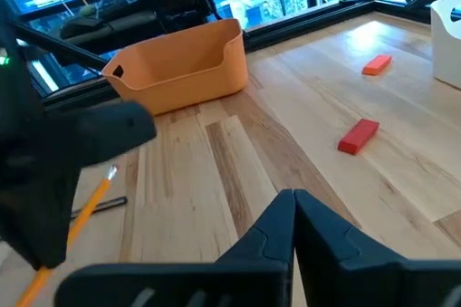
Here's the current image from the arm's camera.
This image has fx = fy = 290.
The breadth of the orange bin is about 18 cm.
